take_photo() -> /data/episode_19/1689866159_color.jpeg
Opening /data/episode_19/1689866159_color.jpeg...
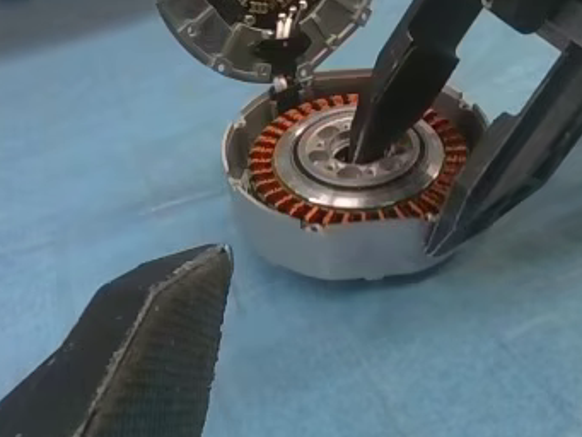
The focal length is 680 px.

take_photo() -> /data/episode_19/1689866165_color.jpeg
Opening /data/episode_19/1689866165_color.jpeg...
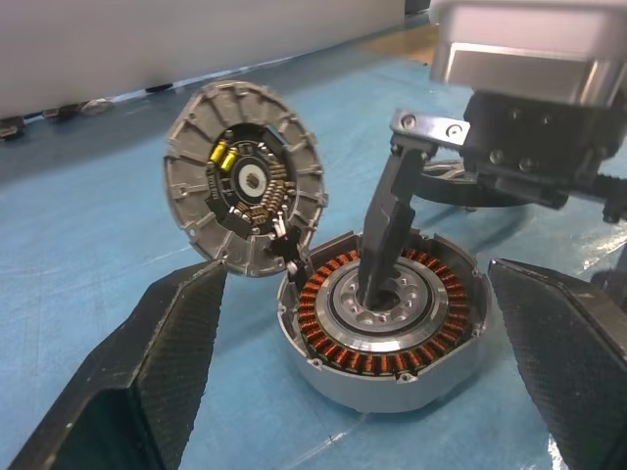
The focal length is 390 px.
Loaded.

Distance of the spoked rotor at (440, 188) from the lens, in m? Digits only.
0.232
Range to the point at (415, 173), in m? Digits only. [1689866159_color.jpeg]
0.221
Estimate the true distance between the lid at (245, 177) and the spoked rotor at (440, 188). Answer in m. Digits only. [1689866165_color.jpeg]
0.120
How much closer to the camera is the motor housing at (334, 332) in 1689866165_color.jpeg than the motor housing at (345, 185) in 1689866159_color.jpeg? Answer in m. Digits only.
0.058
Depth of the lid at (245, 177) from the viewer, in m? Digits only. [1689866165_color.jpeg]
0.180
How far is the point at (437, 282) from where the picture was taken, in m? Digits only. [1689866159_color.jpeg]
0.218
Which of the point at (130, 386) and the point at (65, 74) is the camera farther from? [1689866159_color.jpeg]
point at (65, 74)
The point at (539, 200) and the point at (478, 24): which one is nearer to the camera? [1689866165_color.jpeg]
point at (478, 24)
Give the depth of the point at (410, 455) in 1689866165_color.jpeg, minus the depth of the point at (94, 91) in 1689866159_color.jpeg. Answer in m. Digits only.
-0.263
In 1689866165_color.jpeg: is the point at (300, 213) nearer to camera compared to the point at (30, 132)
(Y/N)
Y
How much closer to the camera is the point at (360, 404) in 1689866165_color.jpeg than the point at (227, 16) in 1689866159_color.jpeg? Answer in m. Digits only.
0.098
